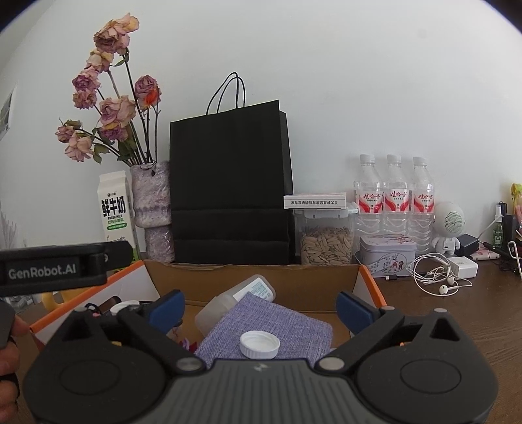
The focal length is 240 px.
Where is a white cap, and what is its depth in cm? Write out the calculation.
Position in the image: (256, 345)
Endpoints: (239, 345), (280, 345)
Size in the image = 280 - 239 = 41 px
Actual size ≈ 2.9 cm
Distance = focal length · actual size / size in the image = 240 · 2.9 / 41 = 17.0 cm
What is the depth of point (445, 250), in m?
0.430
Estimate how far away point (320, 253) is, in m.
0.435
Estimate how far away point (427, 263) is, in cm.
40.7
